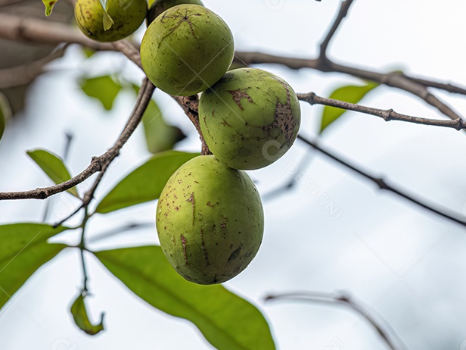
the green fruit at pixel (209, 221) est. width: 4.1 cm
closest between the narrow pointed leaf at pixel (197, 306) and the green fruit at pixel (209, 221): the green fruit
